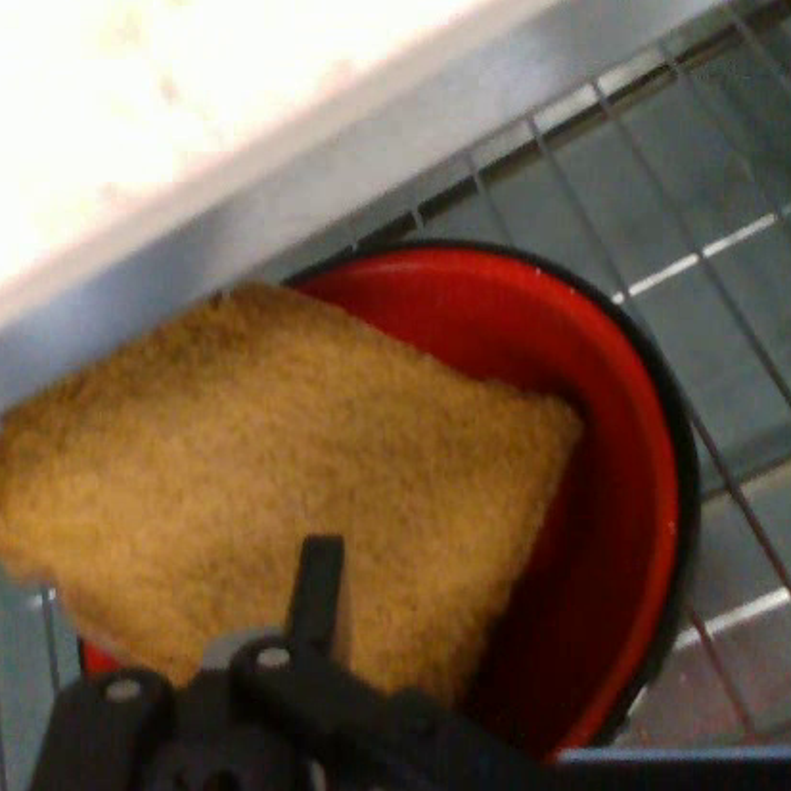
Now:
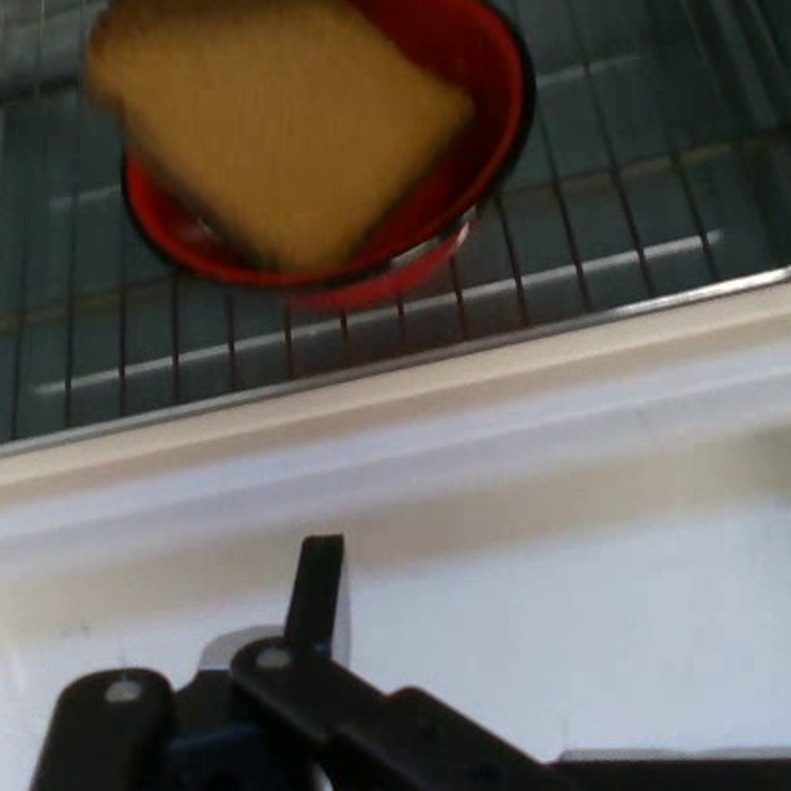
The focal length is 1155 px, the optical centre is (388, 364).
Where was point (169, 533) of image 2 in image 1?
out of view
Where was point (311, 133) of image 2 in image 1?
[345, 535]
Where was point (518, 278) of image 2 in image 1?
[710, 632]
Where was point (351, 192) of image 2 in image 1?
[430, 616]
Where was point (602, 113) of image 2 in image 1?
[751, 329]
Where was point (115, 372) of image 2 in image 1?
out of view
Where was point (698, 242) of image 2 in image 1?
out of view
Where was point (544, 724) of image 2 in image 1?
out of view
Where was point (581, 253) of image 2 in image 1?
out of view
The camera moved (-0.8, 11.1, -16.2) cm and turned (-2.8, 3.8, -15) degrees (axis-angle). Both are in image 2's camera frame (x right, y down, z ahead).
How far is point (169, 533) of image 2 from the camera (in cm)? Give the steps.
In image 1: out of view, so can't triangulate
Depth by eye ≈ 46.7 cm
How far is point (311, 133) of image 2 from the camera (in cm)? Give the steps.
In image 1: (345, 535)
Lens distortion: small
Corrected for the turn = (345, 535) rotated by (2.8, -3.8, 15) degrees = (234, 452)
Disparity in y = 452 − 133 = 319 px
Pixels from centre = 452 − 364 = 88 px
Depth = (focal length × move down − pixels from centre × move ahead) ÷ disparity = (1155 × 11.1 − 88 × (-16.2)) ÷ 319 = (12820.5 − (-1425.6)) ÷ 319 = 14246.1 ÷ 319 = 44.7 cm
